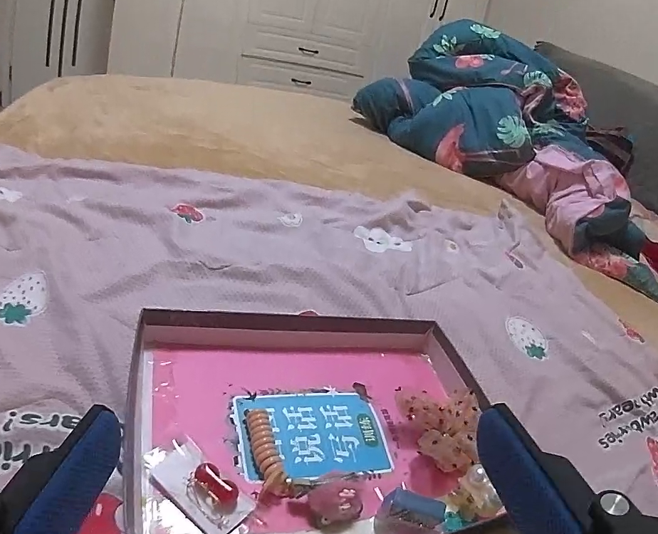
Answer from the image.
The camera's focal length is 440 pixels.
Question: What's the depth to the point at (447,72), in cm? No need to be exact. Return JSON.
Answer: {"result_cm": 132}

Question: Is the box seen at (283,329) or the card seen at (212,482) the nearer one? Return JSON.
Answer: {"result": "card"}

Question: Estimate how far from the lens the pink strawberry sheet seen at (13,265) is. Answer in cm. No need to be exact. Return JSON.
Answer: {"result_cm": 38}

